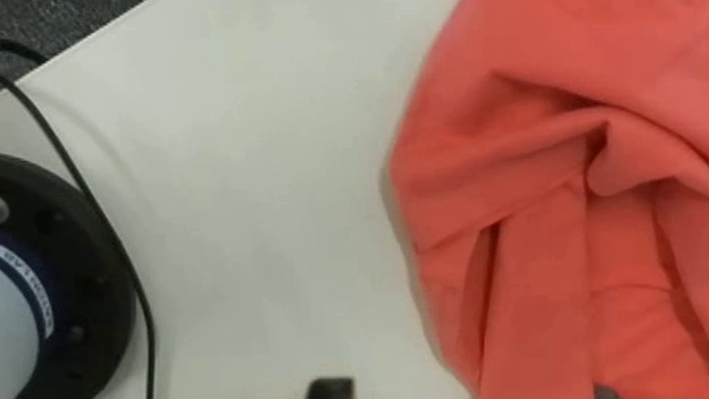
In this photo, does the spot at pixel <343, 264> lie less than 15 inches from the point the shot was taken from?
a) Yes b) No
b
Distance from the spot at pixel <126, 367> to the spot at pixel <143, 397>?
0.8 inches
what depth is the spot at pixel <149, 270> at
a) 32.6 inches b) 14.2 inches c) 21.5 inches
c
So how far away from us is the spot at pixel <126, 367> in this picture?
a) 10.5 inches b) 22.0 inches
b
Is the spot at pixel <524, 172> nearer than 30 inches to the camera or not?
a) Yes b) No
a
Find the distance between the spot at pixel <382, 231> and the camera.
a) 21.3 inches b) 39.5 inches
a
